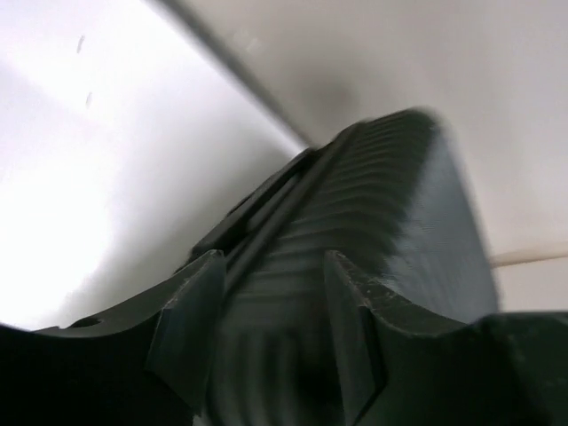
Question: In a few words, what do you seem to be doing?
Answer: Gripping a dark, ridged object

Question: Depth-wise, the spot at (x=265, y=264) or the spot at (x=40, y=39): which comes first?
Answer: The spot at (x=265, y=264).

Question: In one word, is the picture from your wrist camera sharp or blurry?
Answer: Blurry

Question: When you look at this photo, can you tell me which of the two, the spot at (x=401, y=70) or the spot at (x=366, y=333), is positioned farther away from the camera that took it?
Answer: The spot at (x=401, y=70).

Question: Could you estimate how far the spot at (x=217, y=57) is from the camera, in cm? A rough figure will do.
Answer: Around 45 cm.

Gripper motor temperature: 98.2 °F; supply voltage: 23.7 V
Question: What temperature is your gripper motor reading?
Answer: My gripper motor is reading 98.2 °F.

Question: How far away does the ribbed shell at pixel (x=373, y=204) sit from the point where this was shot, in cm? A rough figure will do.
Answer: Its depth is about 25 cm.

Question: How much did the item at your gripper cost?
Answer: I can't tell its price from a photo.

